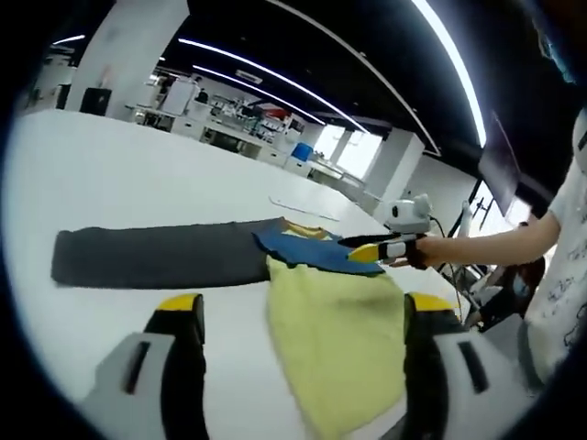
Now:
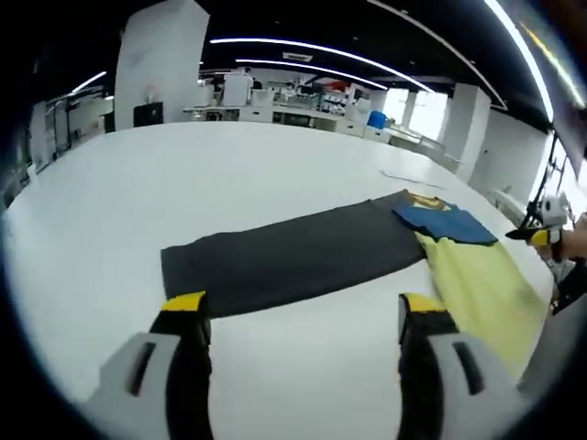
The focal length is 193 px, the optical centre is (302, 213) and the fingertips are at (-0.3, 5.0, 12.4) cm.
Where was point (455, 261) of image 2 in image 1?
[307, 287]
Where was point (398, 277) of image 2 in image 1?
[235, 291]
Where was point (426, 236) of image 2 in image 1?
[276, 261]
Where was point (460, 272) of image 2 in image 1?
[310, 298]
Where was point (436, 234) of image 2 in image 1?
[290, 260]
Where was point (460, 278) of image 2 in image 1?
[306, 303]
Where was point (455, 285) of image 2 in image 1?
[293, 308]
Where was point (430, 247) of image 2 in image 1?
[273, 270]
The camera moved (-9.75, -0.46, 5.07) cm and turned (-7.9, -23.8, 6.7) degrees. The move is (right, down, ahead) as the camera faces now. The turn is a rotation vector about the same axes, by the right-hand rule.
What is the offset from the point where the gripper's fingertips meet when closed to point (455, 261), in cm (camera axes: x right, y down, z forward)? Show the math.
Same point in image 1: (307, 287)
Lens distortion: too large to triangulate
Depth ≈ 21.7 cm
Right of the camera ≈ 23.1 cm
Down from the camera ≈ 7.3 cm
Offset = (right, down, depth) - fingertips = (23.1, 7.3, 21.7) - (-0.3, 5.0, 12.4) = (23.4, 2.3, 9.3) cm
Is that point where the fingertips would close? no
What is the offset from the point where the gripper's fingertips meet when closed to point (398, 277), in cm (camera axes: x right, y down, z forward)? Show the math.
Same point in image 1: (235, 291)
Lens distortion: too large to triangulate
Depth ≈ 19.6 cm
Right of the camera ≈ 11.2 cm
Down from the camera ≈ 7.4 cm
Offset = (right, down, depth) - fingertips = (11.2, 7.4, 19.6) - (-0.3, 5.0, 12.4) = (11.5, 2.4, 7.2) cm
Is that point where the fingertips would close? no
